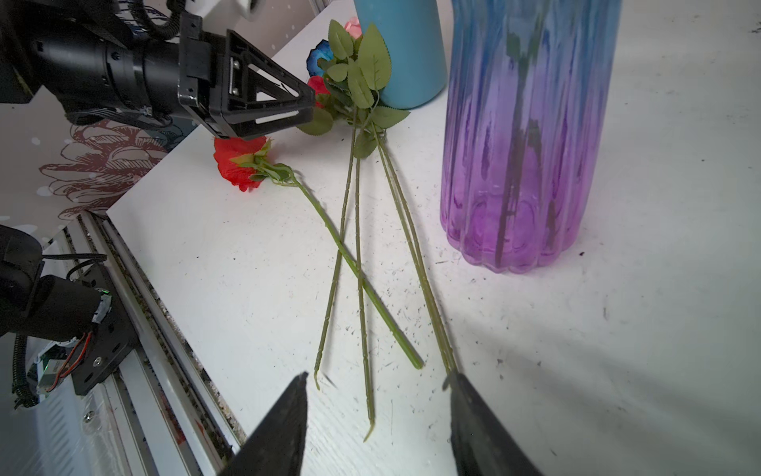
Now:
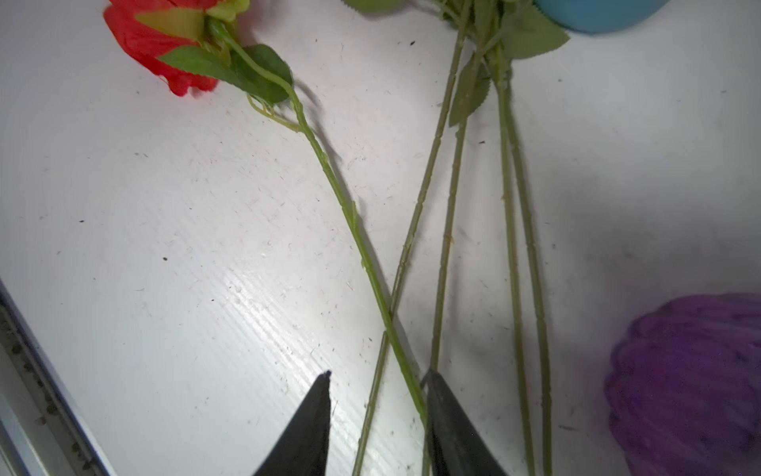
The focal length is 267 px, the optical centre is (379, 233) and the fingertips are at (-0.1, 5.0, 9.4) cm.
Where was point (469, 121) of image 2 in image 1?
[368, 157]
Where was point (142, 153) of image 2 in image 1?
[226, 221]
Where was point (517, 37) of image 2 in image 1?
[382, 119]
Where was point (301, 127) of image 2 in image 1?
[294, 182]
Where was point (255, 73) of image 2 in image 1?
[274, 170]
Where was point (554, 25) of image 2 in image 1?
[400, 110]
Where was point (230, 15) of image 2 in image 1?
[263, 152]
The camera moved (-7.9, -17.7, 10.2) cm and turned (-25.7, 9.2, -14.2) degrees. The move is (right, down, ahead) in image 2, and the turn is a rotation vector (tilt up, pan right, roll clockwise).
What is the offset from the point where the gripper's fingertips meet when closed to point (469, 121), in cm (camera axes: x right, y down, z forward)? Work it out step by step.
Same point in image 1: (368, 157)
Lens distortion: small
Without the rotation = (368, 157) rotated by (25.7, -9.2, 14.2) degrees = (358, -13)
Parallax in y = -13 - 121 = -134 px
Pixels from centre = -13 - 233 = -246 px
Depth = (focal length × move down - pixels from centre × move ahead) / parallax = (267 × (-17.7) - (-246) × 10.2) / (-134) = (-4725.9 - (-2509.2)) / (-134) = -2216.7 / (-134) = 16.5 cm
Right of the camera ≈ 5.6 cm
Down from the camera ≈ -6.5 cm
From the fingertips = (right, down, depth) - fingertips = (5.6, -6.5, 16.5) - (-0.1, 5.0, 9.4) = (5.7, -11.5, 7.1) cm
If I closed now, would that point be between the fingertips? no
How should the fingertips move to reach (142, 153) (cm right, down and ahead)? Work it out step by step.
Same point in image 1: (226, 221)
Lens distortion: small
Without the rotation = (226, 221) rotated by (25.7, -9.2, 14.2) degrees = (154, 20)
Parallax in y = 20 - 153 = -133 px
Pixels from centre = 20 - 233 = -213 px
Depth = (focal length × move down - pixels from centre × move ahead) / parallax = (267 × (-17.7) - (-213) × 10.2) / (-133) = (-4725.9 - (-2172.6)) / (-133) = -2553.3 / (-133) = 19.2 cm
Right of the camera ≈ -17.1 cm
Down from the camera ≈ -5.4 cm
From the fingertips = (right, down, depth) - fingertips = (-17.1, -5.4, 19.2) - (-0.1, 5.0, 9.4) = (-17.0, -10.4, 9.8) cm
If I closed now, would that point be between the fingertips? no
